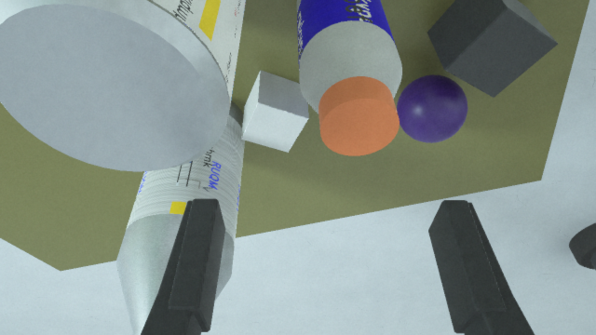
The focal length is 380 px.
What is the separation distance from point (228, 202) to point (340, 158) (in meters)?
0.12

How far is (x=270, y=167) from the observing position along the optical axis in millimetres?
315

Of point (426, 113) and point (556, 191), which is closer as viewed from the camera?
point (426, 113)

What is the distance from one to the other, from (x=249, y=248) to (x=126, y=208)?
0.13m

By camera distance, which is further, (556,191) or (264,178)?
(556,191)

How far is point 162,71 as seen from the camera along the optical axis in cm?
9.8

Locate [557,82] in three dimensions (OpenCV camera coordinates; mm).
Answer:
(174, -57, 255)

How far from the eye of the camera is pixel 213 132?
11.6 cm

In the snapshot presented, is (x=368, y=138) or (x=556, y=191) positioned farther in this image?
(x=556, y=191)

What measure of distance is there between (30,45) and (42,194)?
0.30 meters

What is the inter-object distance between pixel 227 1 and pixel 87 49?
48mm

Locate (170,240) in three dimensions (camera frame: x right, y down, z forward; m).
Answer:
(-0.060, 0.035, 0.180)

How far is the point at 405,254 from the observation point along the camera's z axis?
0.44 meters

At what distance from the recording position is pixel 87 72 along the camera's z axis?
0.10m

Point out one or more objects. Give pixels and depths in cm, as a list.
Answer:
- bottle (349, 73): 14.4 cm
- cube (489, 42): 18.7 cm
- can (121, 76): 9.9 cm
- ball (432, 108): 22.2 cm
- block (274, 112): 22.7 cm

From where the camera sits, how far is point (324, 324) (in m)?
0.61

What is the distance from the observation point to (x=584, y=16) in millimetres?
219

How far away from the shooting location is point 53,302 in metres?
0.52
